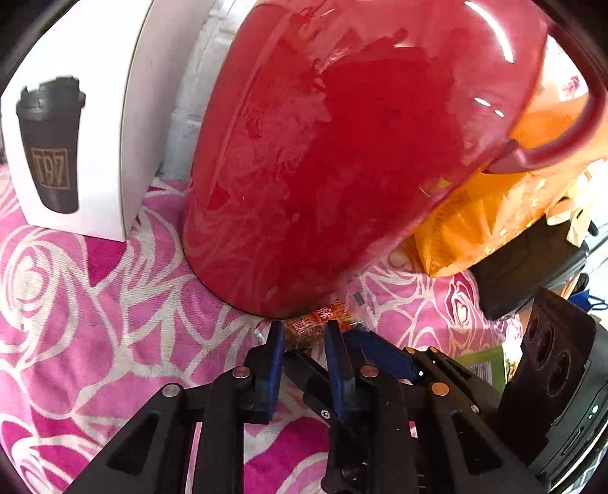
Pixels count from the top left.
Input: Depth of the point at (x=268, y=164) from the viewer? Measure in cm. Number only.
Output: 7.7
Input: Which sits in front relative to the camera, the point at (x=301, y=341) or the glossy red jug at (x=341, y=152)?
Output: glossy red jug at (x=341, y=152)
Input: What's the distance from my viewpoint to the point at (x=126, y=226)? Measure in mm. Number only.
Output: 110
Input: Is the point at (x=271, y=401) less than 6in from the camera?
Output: yes
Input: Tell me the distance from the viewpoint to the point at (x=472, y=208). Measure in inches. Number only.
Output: 5.1
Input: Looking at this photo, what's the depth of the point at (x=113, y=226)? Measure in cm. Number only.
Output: 10.0
